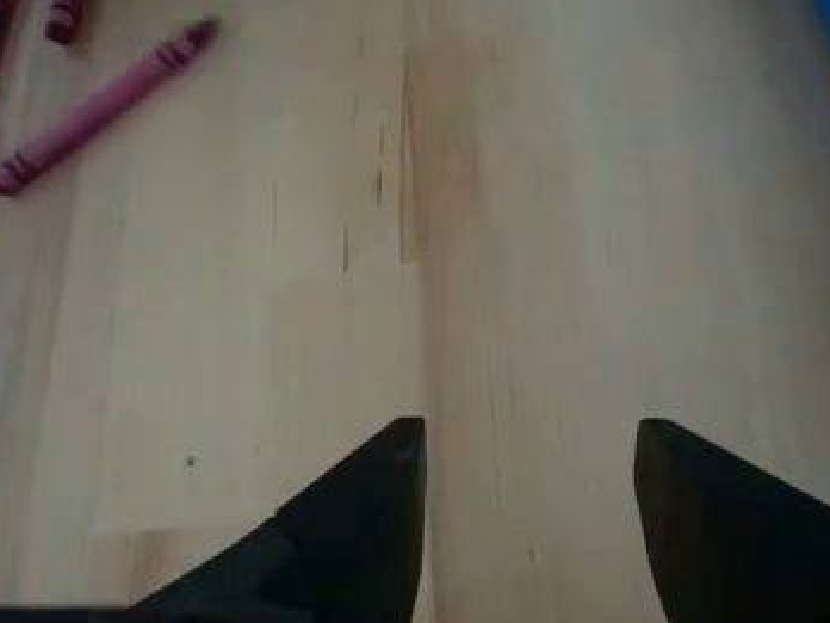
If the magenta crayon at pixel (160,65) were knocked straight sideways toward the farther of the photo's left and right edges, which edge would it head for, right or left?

right

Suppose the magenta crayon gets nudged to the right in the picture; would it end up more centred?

yes

